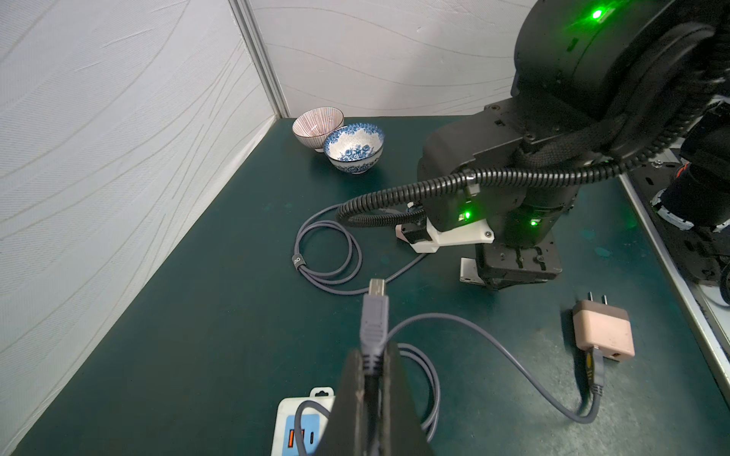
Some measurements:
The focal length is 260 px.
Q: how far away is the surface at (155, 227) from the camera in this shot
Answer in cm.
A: It's 45 centimetres away.
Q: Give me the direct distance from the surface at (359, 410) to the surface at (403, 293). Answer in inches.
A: Looks like 11 inches.
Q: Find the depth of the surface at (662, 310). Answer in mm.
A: It's about 283 millimetres away.
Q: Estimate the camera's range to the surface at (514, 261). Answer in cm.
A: Close to 24 centimetres.
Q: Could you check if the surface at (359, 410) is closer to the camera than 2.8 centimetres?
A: No.
